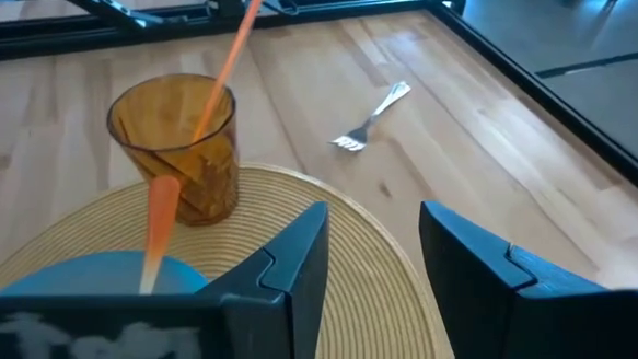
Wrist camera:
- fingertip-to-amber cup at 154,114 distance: 0.249 meters
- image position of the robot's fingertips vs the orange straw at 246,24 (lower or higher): lower
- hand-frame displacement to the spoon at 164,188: left 0.124 meters / down 0.039 meters / forward 0.105 meters
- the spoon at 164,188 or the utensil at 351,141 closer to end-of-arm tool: the spoon
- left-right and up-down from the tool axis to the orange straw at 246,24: left 0.087 meters / up 0.057 meters
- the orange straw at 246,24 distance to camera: 0.272 meters
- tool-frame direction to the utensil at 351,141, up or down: down
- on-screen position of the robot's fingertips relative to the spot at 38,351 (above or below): above
